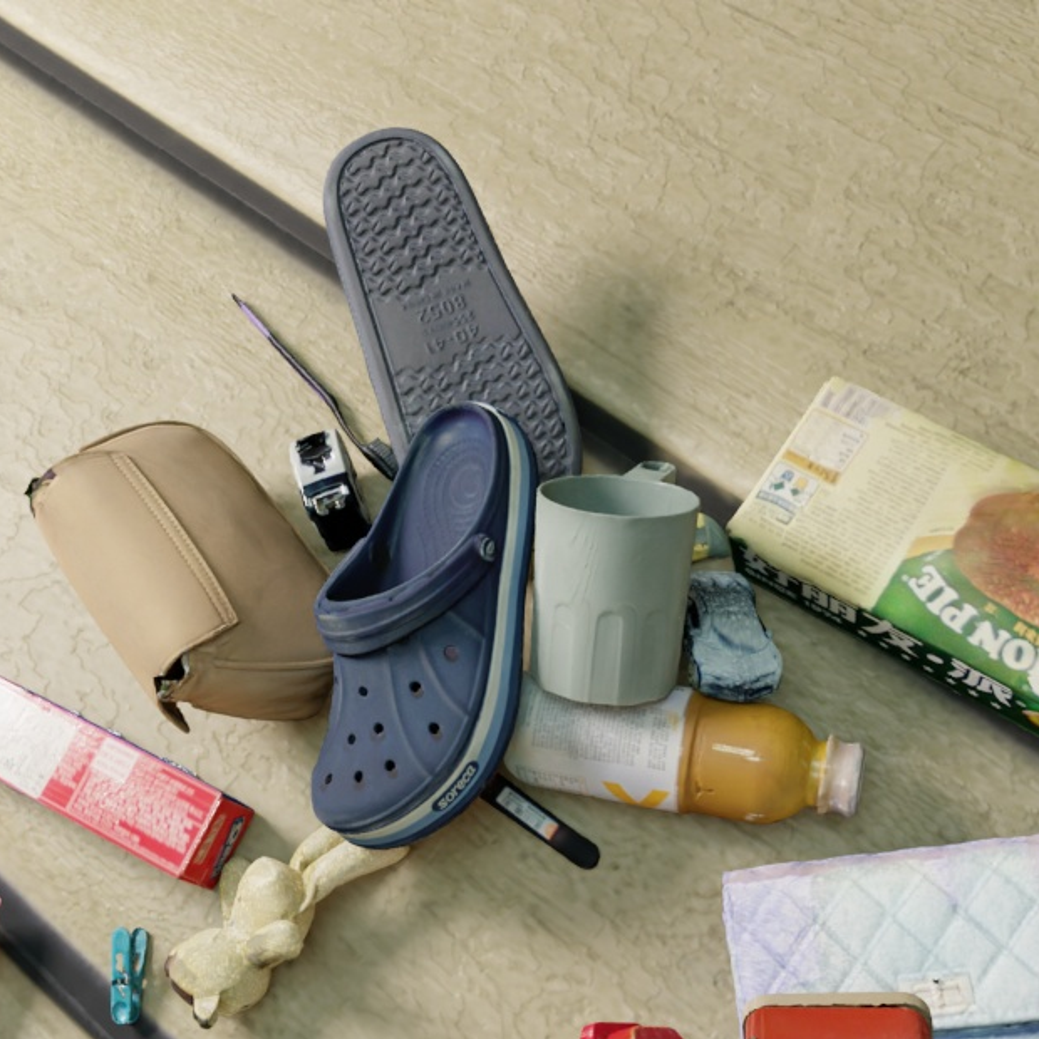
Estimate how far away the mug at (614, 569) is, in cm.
82.4
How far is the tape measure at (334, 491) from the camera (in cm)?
93.6
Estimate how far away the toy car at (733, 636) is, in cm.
83.9
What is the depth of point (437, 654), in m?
0.77
